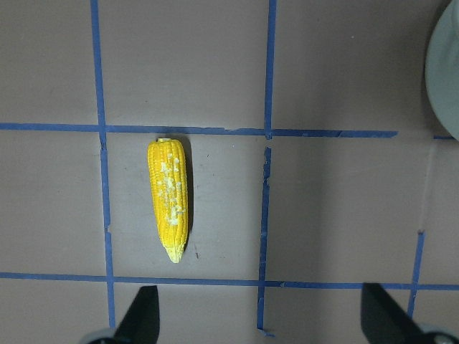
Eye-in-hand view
Operator: What left/right and up/down correction puts the corn at [165, 154] dead ahead of the jaws?
[A] right by 0.102 meters / down by 0.051 meters
[B] right by 0.102 meters / up by 0.051 meters
[C] left by 0.102 meters / down by 0.051 meters
[D] left by 0.102 meters / up by 0.051 meters
Robot: D
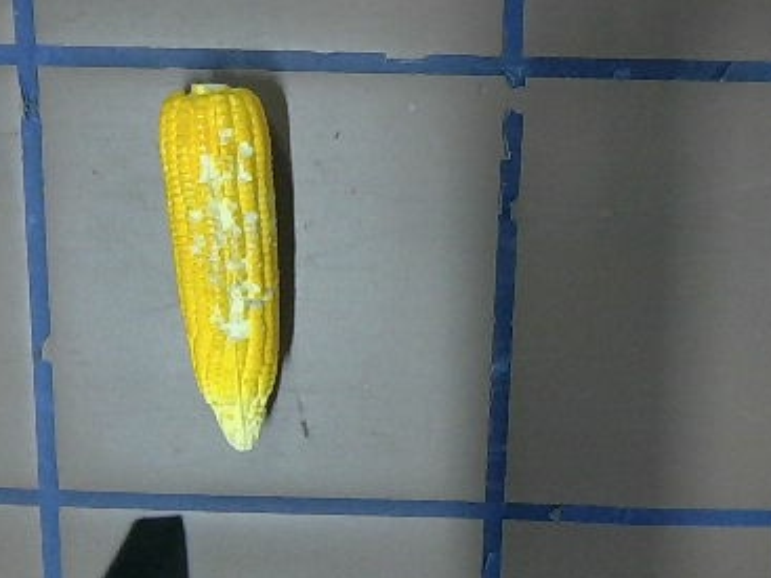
Operator: What left/right and up/down correction puts the corn at [215, 131] dead ahead of the jaws?
[A] right by 0.098 meters / down by 0.051 meters
[B] right by 0.098 meters / up by 0.051 meters
[C] left by 0.098 meters / up by 0.051 meters
[D] left by 0.098 meters / down by 0.051 meters
Robot: C
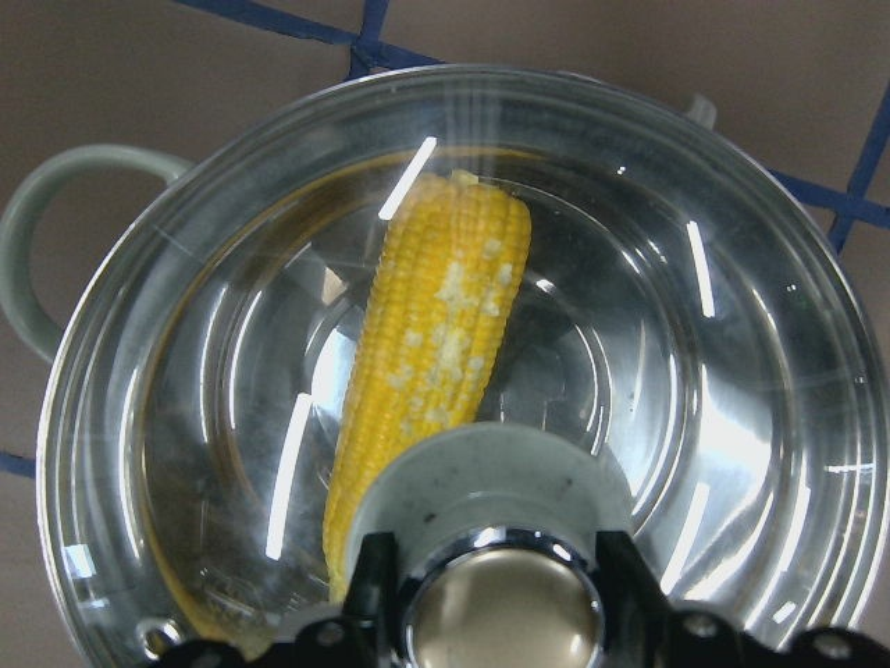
Operator: What left/right and up/down correction puts the corn at [459, 235] dead ahead of the jaws?
[A] left by 0.008 meters / down by 0.084 meters
[B] left by 0.008 meters / up by 0.084 meters
Robot: B
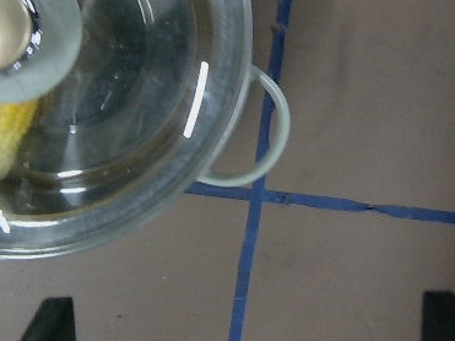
Operator: What left/right and up/down correction puts the lid at [30, 14] dead ahead of the jaws?
[A] left by 0.085 meters / down by 0.085 meters
[B] right by 0.085 meters / down by 0.085 meters
[C] left by 0.085 meters / up by 0.085 meters
[D] right by 0.085 meters / up by 0.085 meters
Robot: C
